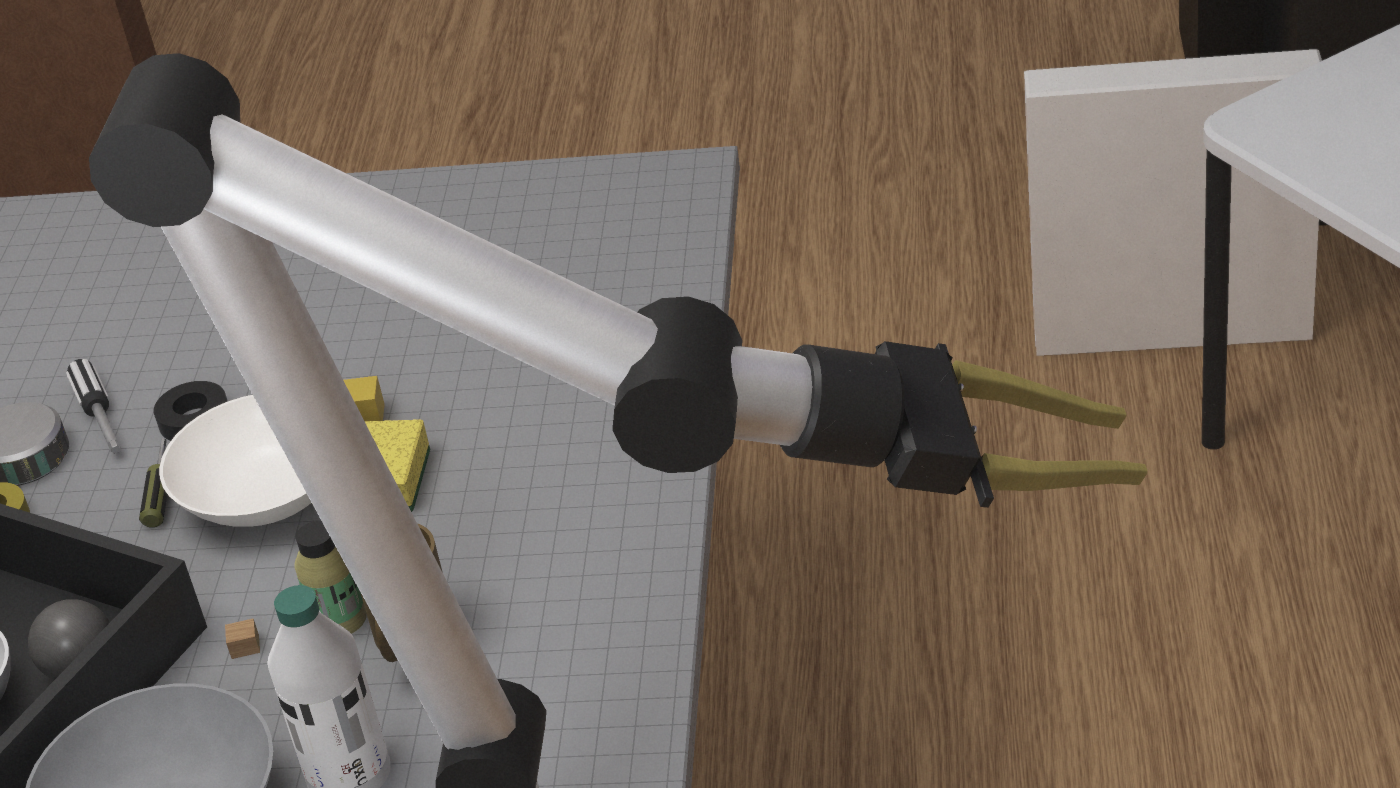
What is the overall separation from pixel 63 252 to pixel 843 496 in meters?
1.00

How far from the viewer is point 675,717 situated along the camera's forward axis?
70.80 inches

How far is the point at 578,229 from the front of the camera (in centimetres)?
233.3

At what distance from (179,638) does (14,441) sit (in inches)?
12.59

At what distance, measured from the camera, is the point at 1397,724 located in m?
2.50

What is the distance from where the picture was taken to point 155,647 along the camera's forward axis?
1.89 m

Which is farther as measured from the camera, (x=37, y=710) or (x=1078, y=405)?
(x=37, y=710)

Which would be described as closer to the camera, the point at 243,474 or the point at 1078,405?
the point at 1078,405

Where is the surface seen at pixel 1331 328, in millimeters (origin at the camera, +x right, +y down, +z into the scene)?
(815, -84, 3035)

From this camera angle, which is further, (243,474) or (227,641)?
(243,474)

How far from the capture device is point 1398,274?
3.11 metres

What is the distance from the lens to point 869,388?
132.1 cm

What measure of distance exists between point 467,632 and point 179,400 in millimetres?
716

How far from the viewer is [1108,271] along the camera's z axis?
296.7 centimetres

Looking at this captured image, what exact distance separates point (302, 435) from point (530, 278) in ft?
0.68

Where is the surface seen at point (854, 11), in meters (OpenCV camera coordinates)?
(0.251, -0.621, 3.817)

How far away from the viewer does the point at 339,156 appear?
365.7cm
